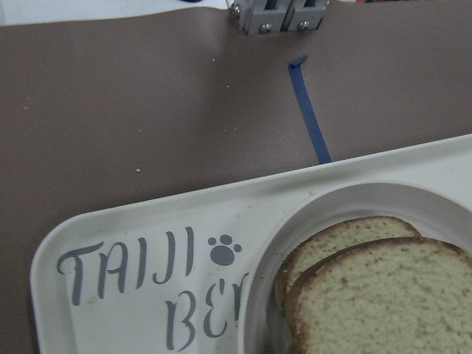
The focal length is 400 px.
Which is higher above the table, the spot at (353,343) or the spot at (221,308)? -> the spot at (353,343)
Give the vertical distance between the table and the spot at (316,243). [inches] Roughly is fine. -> 1 in
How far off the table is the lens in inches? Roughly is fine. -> 10 in
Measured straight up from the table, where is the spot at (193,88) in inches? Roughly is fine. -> 0 in
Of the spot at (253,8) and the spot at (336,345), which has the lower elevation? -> the spot at (253,8)
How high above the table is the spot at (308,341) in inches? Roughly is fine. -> 2 in
